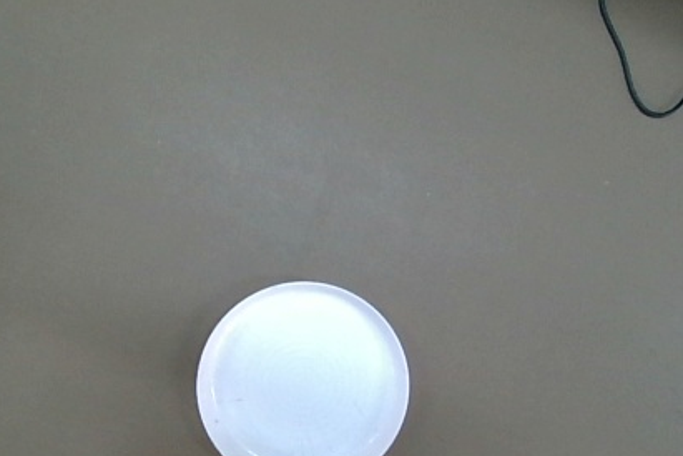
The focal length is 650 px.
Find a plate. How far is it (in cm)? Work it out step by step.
Location: (304, 371)
Opposite edges: (196, 386), (407, 386)
Span in the image = 407 - 196 = 211 px
Actual span ~ 18.4 cm
Distance from the camera = focal length * actual span / span in the image = 650 * 18.4 / 211 = 56.7 cm
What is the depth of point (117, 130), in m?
0.56
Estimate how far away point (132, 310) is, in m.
0.57
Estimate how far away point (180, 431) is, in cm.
57.9
